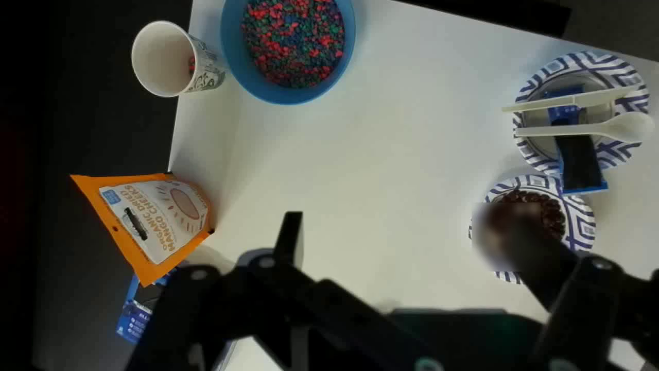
the bag located at x=155, y=224 or the spot at pixel x=221, y=249 nearer to camera The bag located at x=155, y=224
Next: the spot at pixel x=173, y=294 or the blue bowl located at x=288, y=96, which is closer to the camera? The spot at pixel x=173, y=294
Is distance camera to the plate located at x=613, y=66 smaller than 30 centimeters? No
Does the spot at pixel x=566, y=313 lie farther from the camera than the spoon located at x=595, y=129? No
From this vantage point, how far off is the packet located at x=580, y=159? Round it. Roughly 45 centimeters
In this picture, how far from the camera is the spot at pixel x=491, y=235? Round it. Roughly 53 centimeters
How far back from the lens is the spot at pixel x=387, y=70? Round it. Roughly 52 centimeters
Give the depth of the spot at pixel x=439, y=77 relative to the camera. Round it. Roughly 51 centimeters
